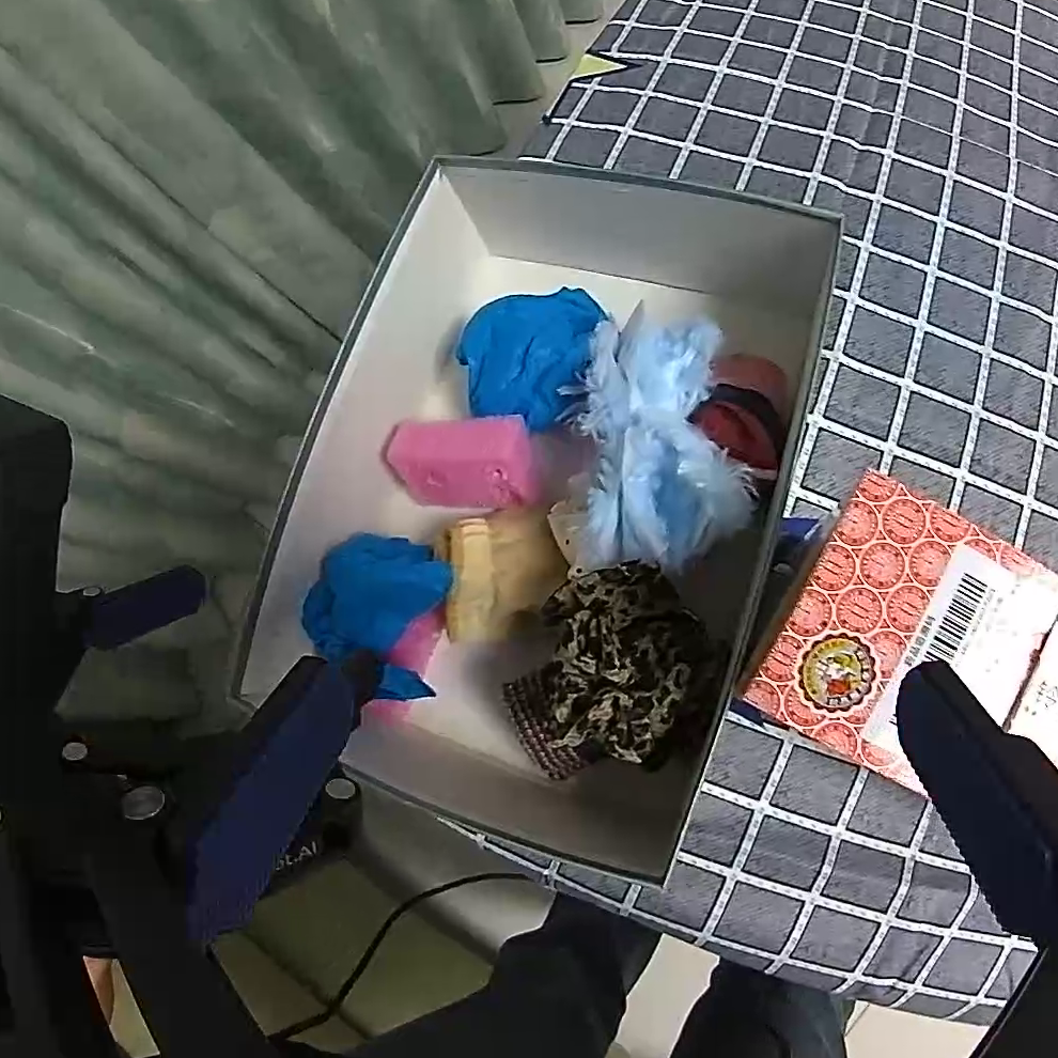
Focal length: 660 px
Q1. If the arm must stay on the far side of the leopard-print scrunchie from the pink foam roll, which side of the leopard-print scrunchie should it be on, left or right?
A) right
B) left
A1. A

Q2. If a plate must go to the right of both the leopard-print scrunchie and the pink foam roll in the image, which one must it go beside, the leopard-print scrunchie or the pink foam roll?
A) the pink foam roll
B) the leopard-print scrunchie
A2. B

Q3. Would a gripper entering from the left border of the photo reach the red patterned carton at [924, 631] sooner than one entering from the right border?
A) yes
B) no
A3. B

